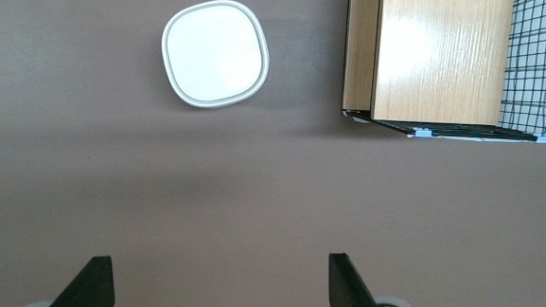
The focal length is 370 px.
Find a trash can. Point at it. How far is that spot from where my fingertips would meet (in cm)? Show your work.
Where the fingertips would meet: pixel (224, 251), depth ≈ 15.5 cm
Trash can: pixel (216, 52), depth ≈ 45.9 cm
Ahead = object depth - fingertip depth = 45.9 - 15.5 = 30.4 cm
Right of the fingertips ≈ -3.0 cm
Down from the fingertips ≈ -14.5 cm
Straight-line distance = sqrt(ahead^2 + right^2 + down^2) = sqrt(30.4^2 + (-3.0)^2 + (-14.5)^2) = 33.8 cm
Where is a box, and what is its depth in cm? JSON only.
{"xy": [441, 12], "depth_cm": 42.0}
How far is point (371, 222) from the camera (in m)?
0.617
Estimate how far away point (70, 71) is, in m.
0.593
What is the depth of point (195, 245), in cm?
62.4
